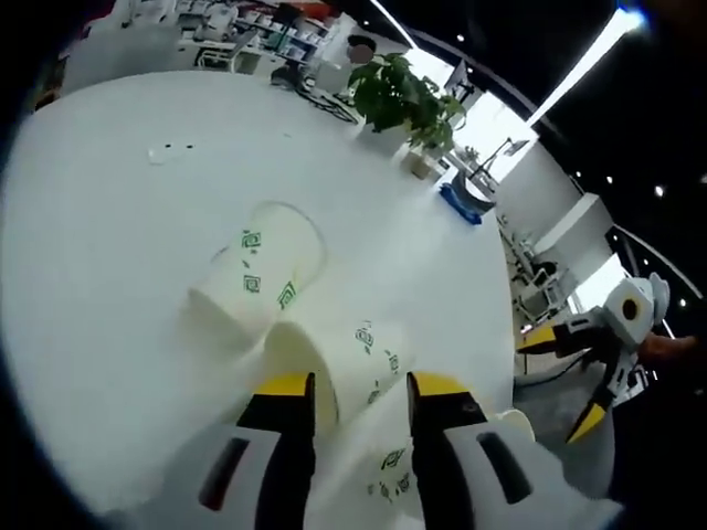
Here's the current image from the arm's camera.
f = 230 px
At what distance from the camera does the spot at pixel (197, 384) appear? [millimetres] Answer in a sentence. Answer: The spot at pixel (197, 384) appears at a camera distance of 108 millimeters.
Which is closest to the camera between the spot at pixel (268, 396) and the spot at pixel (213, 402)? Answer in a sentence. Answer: Between the spot at pixel (213, 402) and the spot at pixel (268, 396), the nearer to the camera turns out to be the spot at pixel (268, 396).
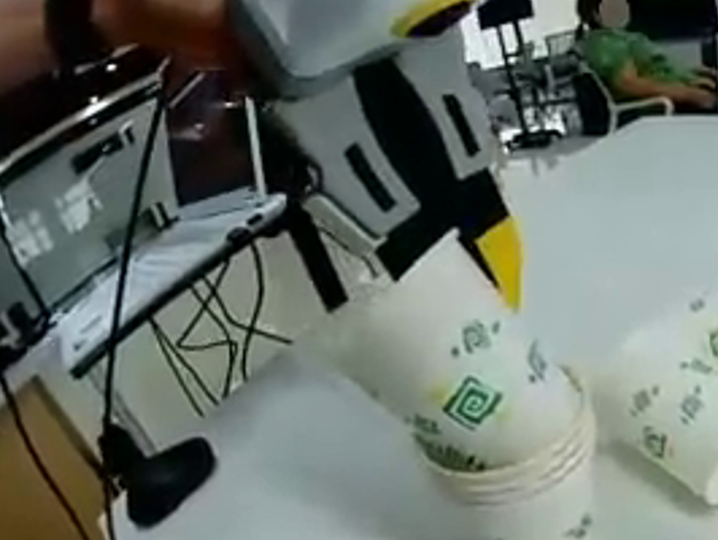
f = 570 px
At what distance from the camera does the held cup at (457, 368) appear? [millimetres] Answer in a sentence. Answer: The held cup at (457, 368) appears at a camera distance of 191 millimeters.
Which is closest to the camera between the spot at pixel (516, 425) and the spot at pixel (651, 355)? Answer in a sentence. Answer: Between the spot at pixel (651, 355) and the spot at pixel (516, 425), the nearer to the camera turns out to be the spot at pixel (516, 425).
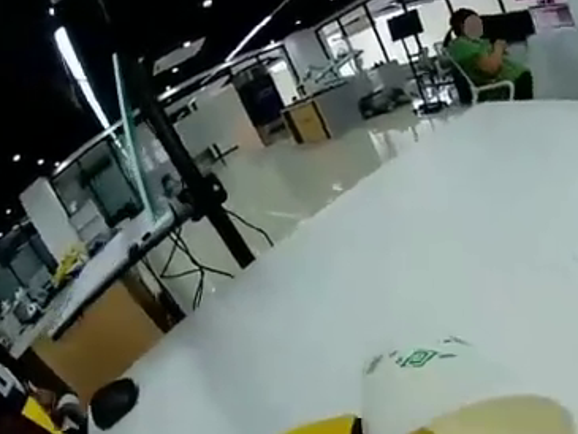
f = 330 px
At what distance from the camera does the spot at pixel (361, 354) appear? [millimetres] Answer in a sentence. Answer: The spot at pixel (361, 354) appears at a camera distance of 282 millimeters.
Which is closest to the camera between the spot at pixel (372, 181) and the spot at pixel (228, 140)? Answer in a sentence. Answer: Between the spot at pixel (228, 140) and the spot at pixel (372, 181), the nearer to the camera turns out to be the spot at pixel (372, 181).
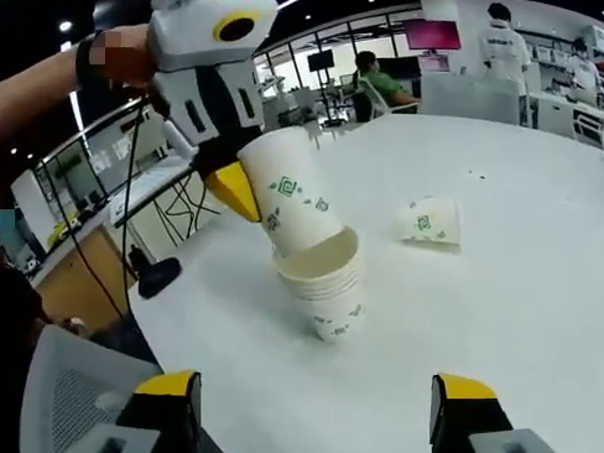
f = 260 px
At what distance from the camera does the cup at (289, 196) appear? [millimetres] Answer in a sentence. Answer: The cup at (289, 196) appears at a camera distance of 176 millimeters.
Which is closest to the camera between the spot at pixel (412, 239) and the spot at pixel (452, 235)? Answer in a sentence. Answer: Between the spot at pixel (452, 235) and the spot at pixel (412, 239), the nearer to the camera turns out to be the spot at pixel (452, 235).
